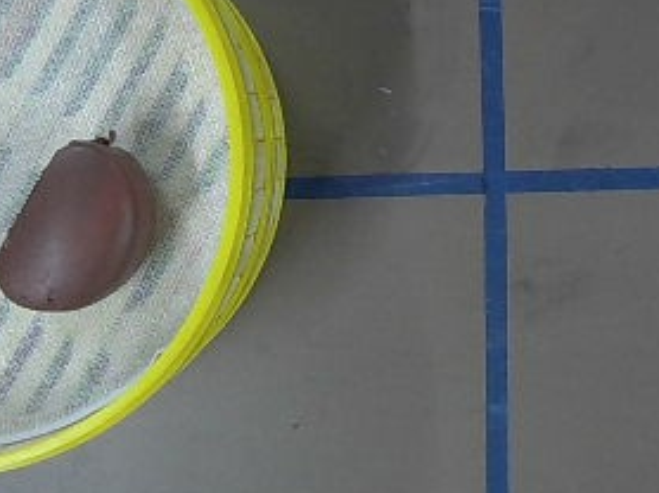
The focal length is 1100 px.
Let me know the depth of the surface at (574, 219).
Answer:
48.5 cm
How far back from the lens is the surface at (316, 77)?
Answer:
48.2 cm
Looking at this photo, what's the depth of the surface at (453, 264)?
Answer:
49.0 cm
distance camera the surface at (631, 209)
Answer:
48.3 cm
In three-dimensional space, how far apart are the surface at (574, 219) and the surface at (316, 77)?
Answer:
13.1 cm
